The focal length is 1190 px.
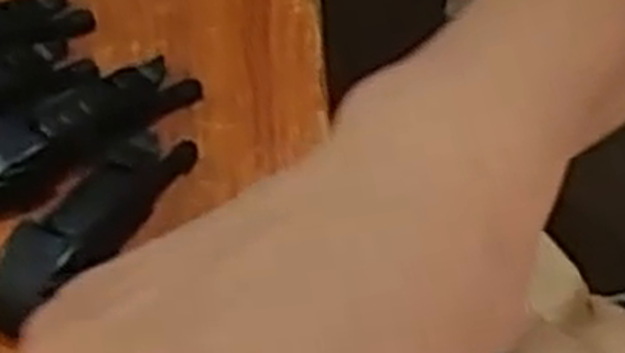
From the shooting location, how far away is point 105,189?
32.2 centimetres

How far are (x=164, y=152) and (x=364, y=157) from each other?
111 mm

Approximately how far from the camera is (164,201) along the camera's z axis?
330mm

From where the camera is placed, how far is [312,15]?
0.388 meters

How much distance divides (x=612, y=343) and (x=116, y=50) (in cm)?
17.6

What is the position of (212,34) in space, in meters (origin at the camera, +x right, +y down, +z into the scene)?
(-0.032, -0.045, 0.382)

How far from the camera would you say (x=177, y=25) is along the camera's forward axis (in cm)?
38.4

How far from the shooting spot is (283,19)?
15.26 inches

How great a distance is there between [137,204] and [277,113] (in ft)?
0.178

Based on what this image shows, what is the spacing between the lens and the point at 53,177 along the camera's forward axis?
332mm

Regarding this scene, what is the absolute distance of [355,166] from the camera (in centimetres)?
23.3

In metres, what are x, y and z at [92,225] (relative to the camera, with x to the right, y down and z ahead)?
(-0.057, 0.013, 0.314)

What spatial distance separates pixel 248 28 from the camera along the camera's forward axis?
15.18 inches

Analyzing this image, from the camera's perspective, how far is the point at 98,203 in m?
0.319

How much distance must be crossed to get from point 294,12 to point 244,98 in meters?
0.043

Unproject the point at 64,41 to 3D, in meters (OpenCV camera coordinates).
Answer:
(-0.076, -0.042, 0.375)
